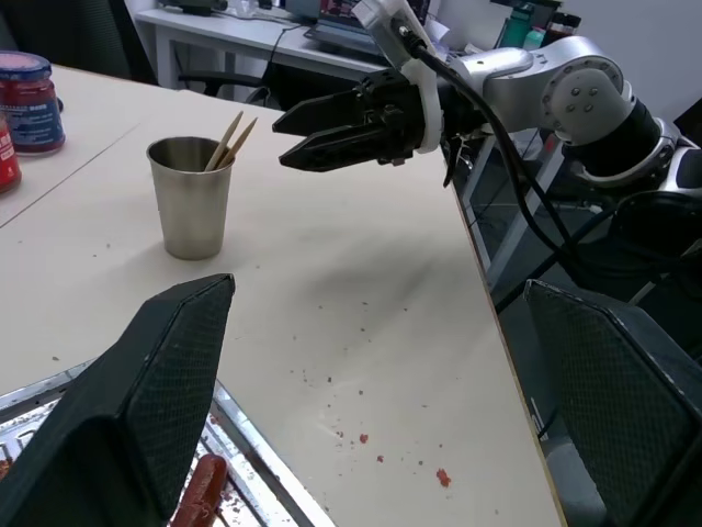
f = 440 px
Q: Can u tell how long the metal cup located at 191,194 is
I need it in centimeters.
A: Looks like 9.8 cm.
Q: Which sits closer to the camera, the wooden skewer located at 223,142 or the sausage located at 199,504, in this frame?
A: The sausage is nearer.
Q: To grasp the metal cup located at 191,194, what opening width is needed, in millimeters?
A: It's about 52 mm across.
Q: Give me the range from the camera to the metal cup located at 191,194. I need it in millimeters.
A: Depth: 322 mm.
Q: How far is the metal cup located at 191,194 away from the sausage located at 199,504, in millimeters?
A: About 212 mm apart.
